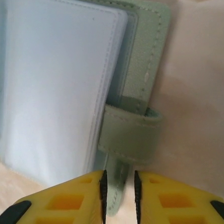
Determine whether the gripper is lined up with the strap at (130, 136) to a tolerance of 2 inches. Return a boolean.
True

